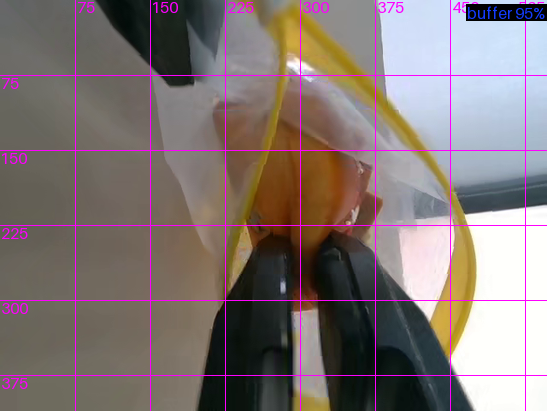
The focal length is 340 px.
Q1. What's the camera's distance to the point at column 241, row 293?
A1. 68 mm, roughly.

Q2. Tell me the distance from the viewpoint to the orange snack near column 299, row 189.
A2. Around 83 mm.

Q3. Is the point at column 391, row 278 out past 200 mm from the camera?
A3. No.

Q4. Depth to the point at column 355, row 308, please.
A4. It's roughly 65 mm from the lens.

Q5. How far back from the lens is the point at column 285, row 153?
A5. Somewhere near 84 mm.

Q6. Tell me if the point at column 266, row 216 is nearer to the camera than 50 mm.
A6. No.

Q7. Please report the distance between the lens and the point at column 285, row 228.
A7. Looks like 86 mm.

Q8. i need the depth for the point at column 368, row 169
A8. Around 94 mm.

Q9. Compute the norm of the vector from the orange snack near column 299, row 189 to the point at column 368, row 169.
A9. ~23 mm

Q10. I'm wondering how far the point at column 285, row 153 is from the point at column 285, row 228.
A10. About 19 mm, straight-line.

